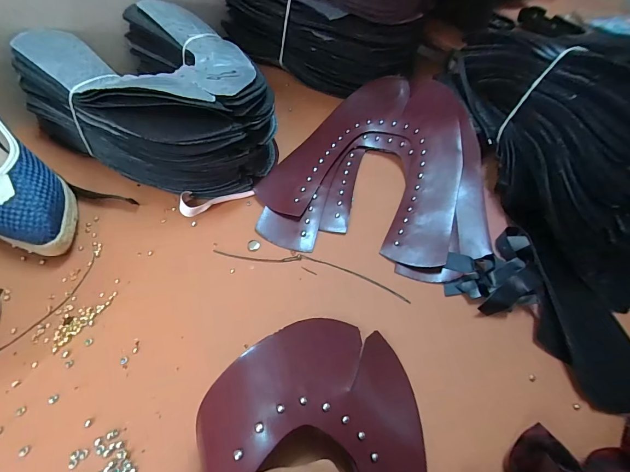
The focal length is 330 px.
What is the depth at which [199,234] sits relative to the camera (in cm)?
34.8

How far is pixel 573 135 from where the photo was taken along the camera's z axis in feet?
1.061

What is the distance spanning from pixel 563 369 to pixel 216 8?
642mm

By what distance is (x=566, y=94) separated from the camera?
349 millimetres

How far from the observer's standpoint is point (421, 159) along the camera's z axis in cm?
40.8

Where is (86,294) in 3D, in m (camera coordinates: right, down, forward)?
(-0.214, 0.054, 0.304)

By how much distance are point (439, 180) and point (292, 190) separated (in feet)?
0.585

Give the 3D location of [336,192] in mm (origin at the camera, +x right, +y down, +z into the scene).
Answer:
(25, -51, 386)

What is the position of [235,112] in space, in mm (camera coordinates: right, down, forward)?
(-76, -118, 312)

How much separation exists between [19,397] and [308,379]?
9.05 inches

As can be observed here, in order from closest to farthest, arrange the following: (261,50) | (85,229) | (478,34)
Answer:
(85,229) < (478,34) < (261,50)

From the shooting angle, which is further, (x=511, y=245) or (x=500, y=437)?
(x=511, y=245)

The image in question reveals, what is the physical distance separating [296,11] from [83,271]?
0.421 meters

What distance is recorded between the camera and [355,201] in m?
0.389

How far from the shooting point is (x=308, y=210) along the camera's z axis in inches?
14.50

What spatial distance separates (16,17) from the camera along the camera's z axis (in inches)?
14.24

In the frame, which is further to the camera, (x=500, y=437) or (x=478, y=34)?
(x=478, y=34)

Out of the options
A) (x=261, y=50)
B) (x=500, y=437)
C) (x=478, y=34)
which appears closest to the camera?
(x=500, y=437)

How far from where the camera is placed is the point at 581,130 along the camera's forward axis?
32.1 cm

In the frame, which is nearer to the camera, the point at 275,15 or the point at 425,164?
the point at 425,164

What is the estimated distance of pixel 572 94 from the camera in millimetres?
347

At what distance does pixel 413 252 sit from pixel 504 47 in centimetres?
31.4

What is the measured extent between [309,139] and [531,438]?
377mm
